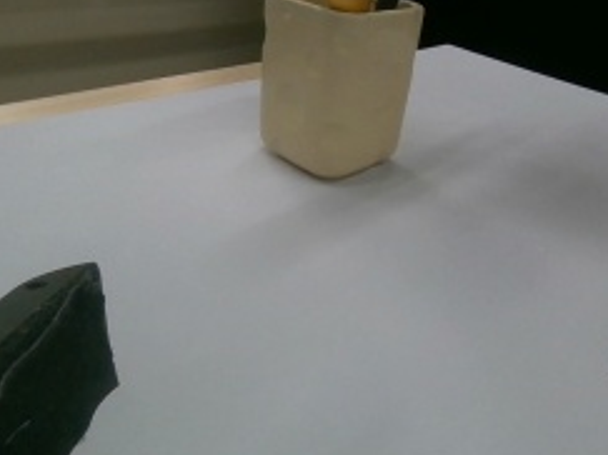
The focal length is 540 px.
For the cream square cup, the width is 0.096 metres.
